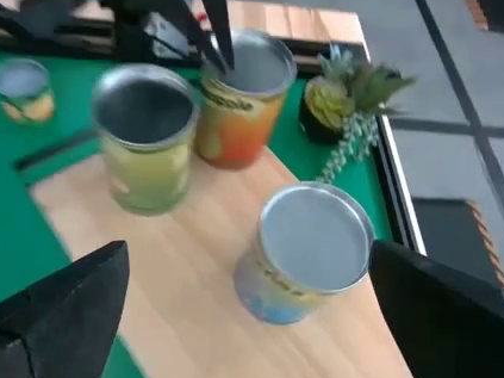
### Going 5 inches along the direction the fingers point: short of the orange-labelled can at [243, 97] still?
Yep

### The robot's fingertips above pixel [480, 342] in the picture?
Yep

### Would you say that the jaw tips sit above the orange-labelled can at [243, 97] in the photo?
Nope

